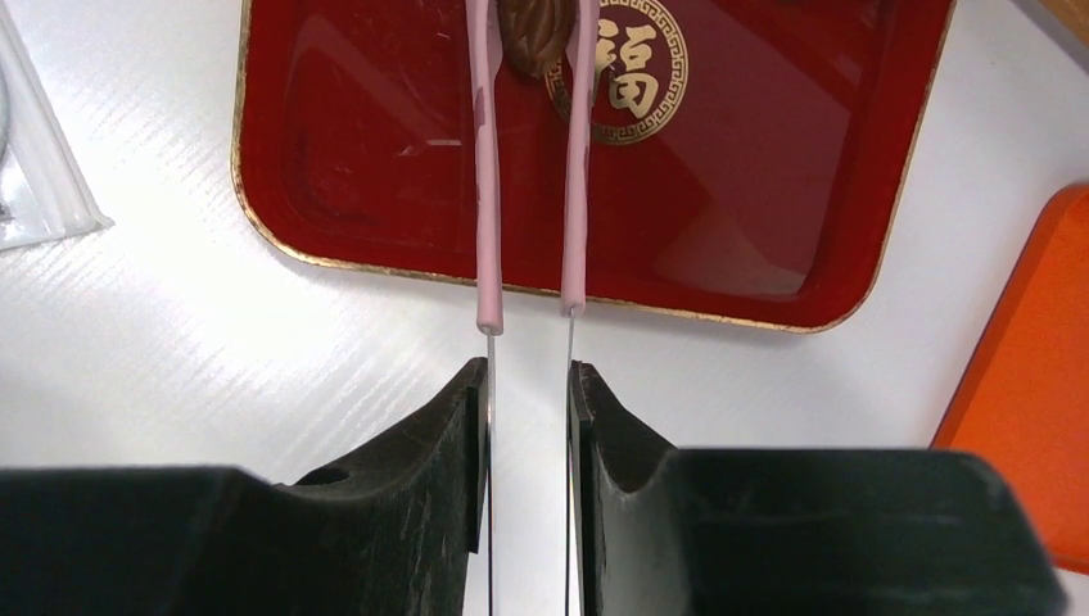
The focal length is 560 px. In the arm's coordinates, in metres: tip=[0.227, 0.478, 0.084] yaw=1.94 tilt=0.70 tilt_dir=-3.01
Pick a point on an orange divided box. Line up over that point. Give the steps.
Orange divided box: pixel (1019, 410)
Going straight down, the gripper lands at: (505, 318)
Gap right in the picture ≈ 0.263 m
Gap up in the picture ≈ -0.061 m
Picture right, in the arm's axes = (cos(yaw), sin(yaw)) = (cos(1.94), sin(1.94)) = (-0.361, 0.933)
Picture up, in the arm's axes = (-sin(yaw), cos(yaw)) = (-0.933, -0.361)
Move = gap right × picture right + gap up × picture up = 0.263 × (-0.361, 0.933) + (-0.061) × (-0.933, -0.361) = (-0.038, 0.267) m
Target = tip + move = (0.227, 0.478) + (-0.038, 0.267) = (0.189, 0.745) m
Distance to move = √((-0.038)² + 0.267²) = 0.270 m
Lined up already (within 0.02 m)? 0.270 ≥ 0.02, so no
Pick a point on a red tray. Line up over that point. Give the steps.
Red tray: pixel (762, 93)
Going straight down, the gripper lands at: (505, 318)
Gap right in the picture ≈ 0.102 m
Gap up in the picture ≈ 0.087 m
Picture right, in the arm's axes = (cos(yaw), sin(yaw)) = (cos(1.94), sin(1.94)) = (-0.361, 0.933)
Picture up, in the arm's axes = (-sin(yaw), cos(yaw)) = (-0.933, -0.361)
Move = gap right × picture right + gap up × picture up = 0.102 × (-0.361, 0.933) + 0.087 × (-0.933, -0.361) = (-0.118, 0.064) m
Target = tip + move = (0.227, 0.478) + (-0.118, 0.064) = (0.109, 0.542) m
Distance to move = √((-0.118)² + 0.064²) = 0.134 m
Lined up already (within 0.02 m)? 0.134 ≥ 0.02, so no
